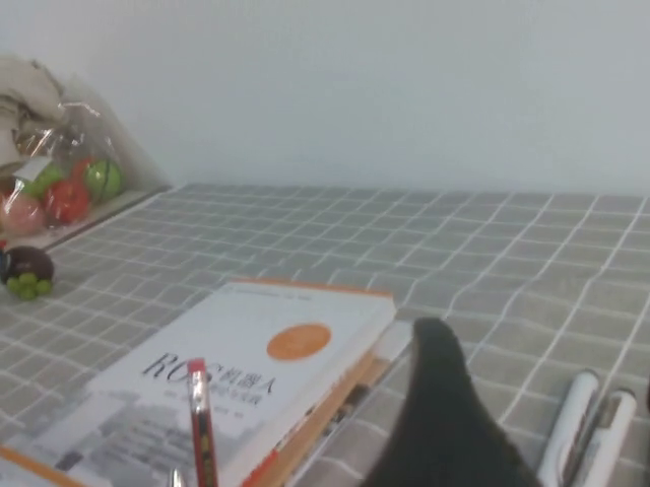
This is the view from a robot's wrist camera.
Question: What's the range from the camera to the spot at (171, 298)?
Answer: 0.695 m.

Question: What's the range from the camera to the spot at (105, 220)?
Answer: 1.051 m.

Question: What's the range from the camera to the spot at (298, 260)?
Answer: 0.712 m.

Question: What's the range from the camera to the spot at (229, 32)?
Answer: 0.906 m.

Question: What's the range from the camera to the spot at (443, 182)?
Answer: 0.805 m.

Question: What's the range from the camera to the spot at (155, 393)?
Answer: 0.450 m.

